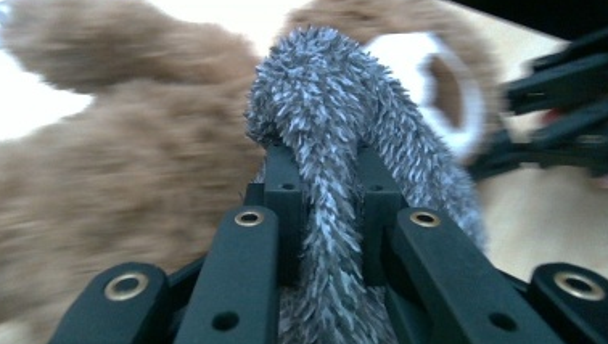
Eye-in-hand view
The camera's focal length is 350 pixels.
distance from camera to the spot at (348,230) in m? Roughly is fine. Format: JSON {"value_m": 0.08}
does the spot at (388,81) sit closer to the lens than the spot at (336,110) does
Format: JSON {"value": false}
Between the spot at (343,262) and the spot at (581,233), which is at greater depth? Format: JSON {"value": "spot at (581,233)"}
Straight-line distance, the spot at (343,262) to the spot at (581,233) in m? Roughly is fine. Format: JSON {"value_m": 0.21}
